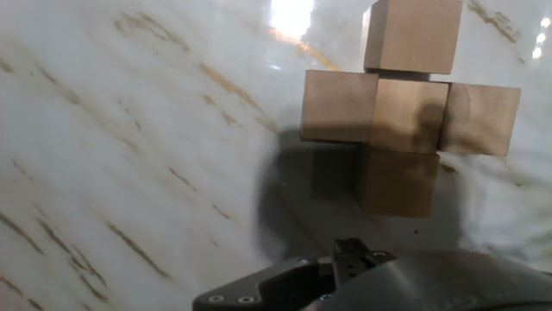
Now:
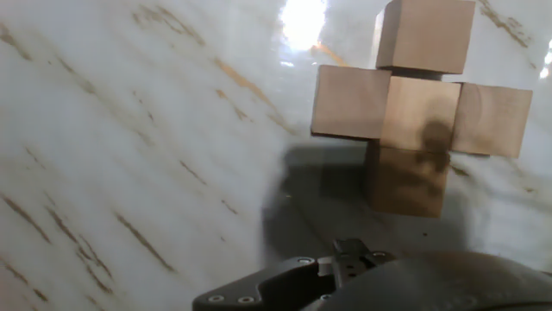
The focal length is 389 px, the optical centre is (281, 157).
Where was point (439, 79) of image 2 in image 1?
[427, 79]
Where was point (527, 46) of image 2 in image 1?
[515, 41]
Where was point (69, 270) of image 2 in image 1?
[63, 280]
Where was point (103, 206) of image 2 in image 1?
[93, 215]
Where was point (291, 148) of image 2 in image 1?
[282, 151]
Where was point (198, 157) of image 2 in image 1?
[188, 164]
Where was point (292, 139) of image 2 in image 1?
[282, 143]
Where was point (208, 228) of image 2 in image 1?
[201, 234]
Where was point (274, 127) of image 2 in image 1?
[263, 131]
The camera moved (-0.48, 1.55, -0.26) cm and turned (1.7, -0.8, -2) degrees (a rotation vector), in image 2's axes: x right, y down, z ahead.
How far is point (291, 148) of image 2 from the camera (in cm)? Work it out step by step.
Match in image 1: (282, 151)
Lens distortion: small
Corrected for the turn = (282, 151) rotated by (-1.7, 0.8, 2) degrees = (287, 163)
Disparity in y = 163 - 148 = 15 px
Pixels from centre = 163 - 157 = 6 px
Depth = (focal length * move down - pixels from centre * move ahead) / disparity = (389 * 1.55 - 6 * (-0.26)) / 15 = (602.95 - (-1.56)) / 15 = 604.51 / 15 = 40.3 cm
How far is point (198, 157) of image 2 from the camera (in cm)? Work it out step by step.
Match in image 1: (188, 164)
Lens distortion: small
Corrected for the turn = (188, 164) rotated by (-1.7, 0.8, 2) degrees = (193, 172)
Disparity in y = 172 - 157 = 15 px
Pixels from centre = 172 - 157 = 15 px
Depth = (focal length * move down - pixels from centre * move ahead) / disparity = (389 * 1.55 - 15 * (-0.26)) / 15 = (602.95 - (-3.9)) / 15 = 606.85 / 15 = 40.5 cm
